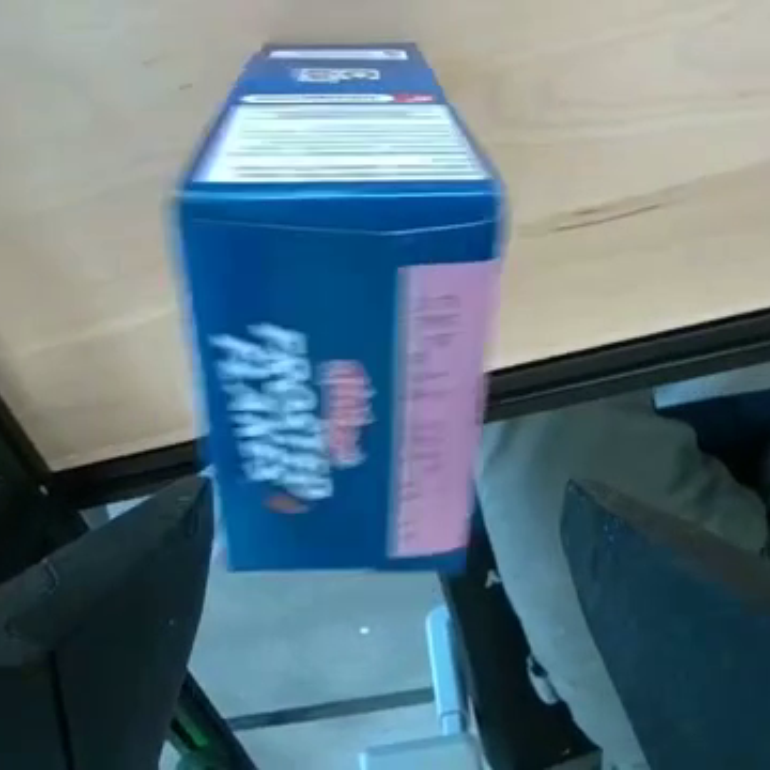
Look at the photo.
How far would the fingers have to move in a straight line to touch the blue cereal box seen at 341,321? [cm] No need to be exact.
Estimated at 3 centimetres.
